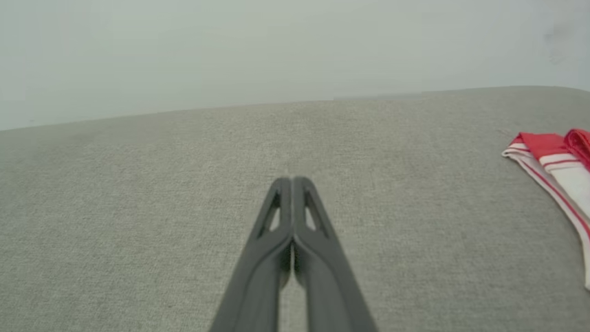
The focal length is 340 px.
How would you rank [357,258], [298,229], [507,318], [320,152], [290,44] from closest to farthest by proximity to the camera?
[298,229], [507,318], [357,258], [320,152], [290,44]

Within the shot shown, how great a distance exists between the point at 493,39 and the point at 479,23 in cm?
4.0

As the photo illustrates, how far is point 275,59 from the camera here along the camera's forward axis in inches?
25.98

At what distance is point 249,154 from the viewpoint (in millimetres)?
355

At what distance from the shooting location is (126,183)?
0.33m

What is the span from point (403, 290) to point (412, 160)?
0.14 meters

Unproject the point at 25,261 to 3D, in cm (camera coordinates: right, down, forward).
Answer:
(-21.8, 7.7, 26.0)

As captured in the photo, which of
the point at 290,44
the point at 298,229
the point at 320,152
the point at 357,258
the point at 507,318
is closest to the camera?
the point at 298,229

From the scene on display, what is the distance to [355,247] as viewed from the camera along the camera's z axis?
9.31 inches

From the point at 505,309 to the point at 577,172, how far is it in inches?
5.16

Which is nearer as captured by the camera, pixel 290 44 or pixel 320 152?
pixel 320 152

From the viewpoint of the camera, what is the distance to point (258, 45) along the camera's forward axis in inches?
25.61

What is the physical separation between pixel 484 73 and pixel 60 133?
2.397 feet

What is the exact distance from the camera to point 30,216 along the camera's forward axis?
0.31 meters

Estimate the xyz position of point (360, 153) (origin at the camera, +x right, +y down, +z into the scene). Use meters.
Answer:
(0.064, -0.012, 0.331)

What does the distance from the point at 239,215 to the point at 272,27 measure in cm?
46.4

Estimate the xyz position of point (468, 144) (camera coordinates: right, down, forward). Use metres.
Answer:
(0.168, -0.021, 0.329)

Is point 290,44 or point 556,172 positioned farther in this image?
point 290,44

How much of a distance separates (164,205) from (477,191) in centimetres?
26.3

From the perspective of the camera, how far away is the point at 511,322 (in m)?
0.19

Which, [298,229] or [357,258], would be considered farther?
[357,258]

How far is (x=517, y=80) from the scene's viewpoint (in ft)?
2.06

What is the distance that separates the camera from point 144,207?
297mm
